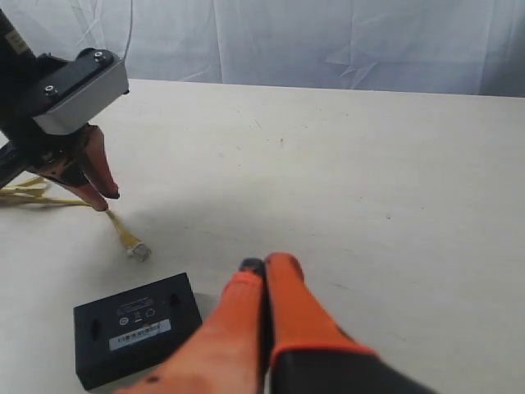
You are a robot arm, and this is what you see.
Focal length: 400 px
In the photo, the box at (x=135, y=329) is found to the left of the gripper.
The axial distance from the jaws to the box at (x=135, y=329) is 0.126 m.
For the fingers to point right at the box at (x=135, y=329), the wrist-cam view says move down.
